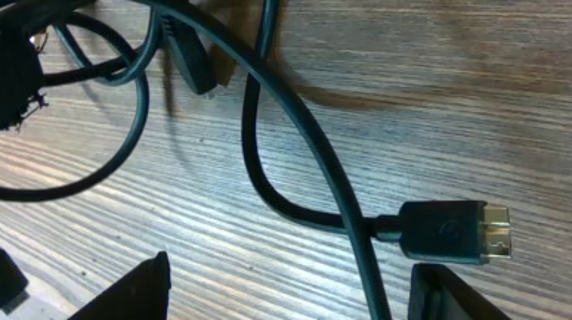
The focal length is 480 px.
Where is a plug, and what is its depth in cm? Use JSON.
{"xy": [447, 230], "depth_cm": 11.9}
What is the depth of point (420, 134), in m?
0.165
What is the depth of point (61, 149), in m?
0.291
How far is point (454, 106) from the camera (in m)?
0.156
